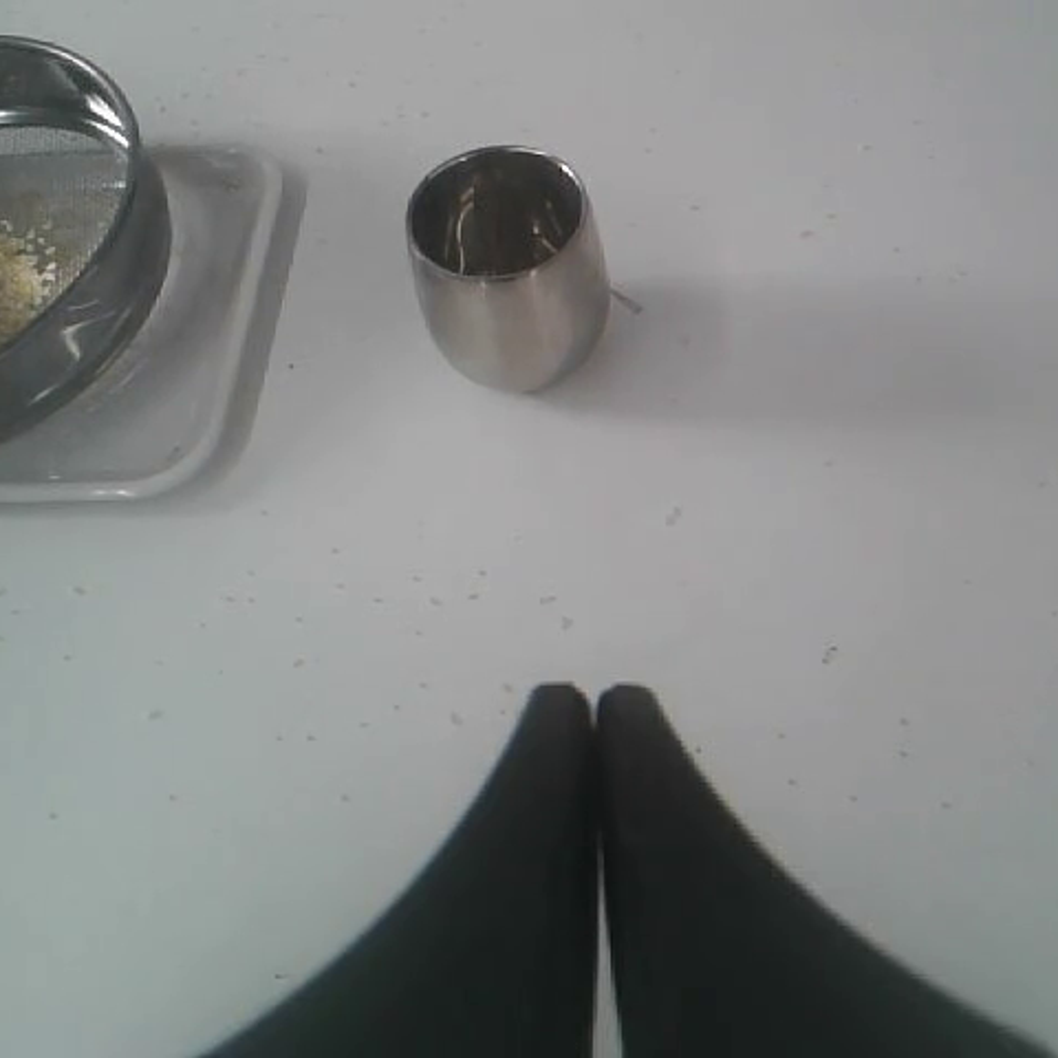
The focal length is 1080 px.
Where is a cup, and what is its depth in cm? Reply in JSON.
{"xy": [503, 241], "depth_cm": 44.1}
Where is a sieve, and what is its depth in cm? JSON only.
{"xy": [5, 142], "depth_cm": 55.6}
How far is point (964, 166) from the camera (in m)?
0.501
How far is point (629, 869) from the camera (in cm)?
8.3
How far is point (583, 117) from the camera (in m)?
0.540
